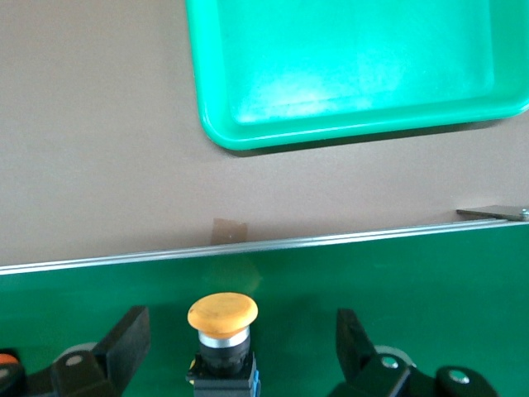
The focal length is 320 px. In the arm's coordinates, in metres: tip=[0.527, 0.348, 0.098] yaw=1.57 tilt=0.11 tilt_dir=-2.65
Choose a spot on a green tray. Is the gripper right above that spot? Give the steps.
Green tray: at (291, 72)
Going straight down, the gripper lands at: (246, 314)
Gap right in the image: about 0.028 m
Gap up in the image: about 0.162 m
Image right, in the arm's axes = (cos(yaw), sin(yaw)) = (cos(1.57), sin(1.57)) = (0.001, 1.000)
Image up, in the arm's axes = (-sin(yaw), cos(yaw)) = (-1.000, 0.001)
Move = gap right * image right + gap up * image up = 0.028 * (0.001, 1.000) + 0.162 * (-1.000, 0.001) = (-0.162, 0.028) m
Goal = tip + move = (0.527, 0.348) + (-0.162, 0.028) = (0.365, 0.376) m
Distance to move = sqrt((-0.162)^2 + 0.028^2) = 0.164 m
Lined up (within 0.02 m)? 0.164 >= 0.02, so no
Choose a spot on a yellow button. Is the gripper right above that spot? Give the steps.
Yellow button: at (221, 314)
Going straight down, the gripper lands at: (246, 314)
Gap right in the image: about -0.013 m
Gap up in the image: about 0.001 m
Image right, in the arm's axes = (cos(yaw), sin(yaw)) = (cos(1.57), sin(1.57)) = (0.001, 1.000)
Image up, in the arm's axes = (-sin(yaw), cos(yaw)) = (-1.000, 0.001)
Move = gap right * image right + gap up * image up = -0.013 * (0.001, 1.000) + 0.001 * (-1.000, 0.001) = (-0.001, -0.013) m
Goal = tip + move = (0.527, 0.348) + (-0.001, -0.013) = (0.526, 0.335) m
Distance to move = sqrt((-0.001)^2 + (-0.013)^2) = 0.013 m
Lined up (within 0.02 m)? 0.013 < 0.02, so yes
